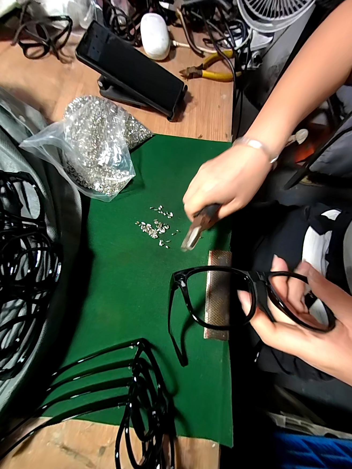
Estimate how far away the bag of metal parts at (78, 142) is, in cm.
28.3
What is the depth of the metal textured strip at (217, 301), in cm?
24.5
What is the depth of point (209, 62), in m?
0.352
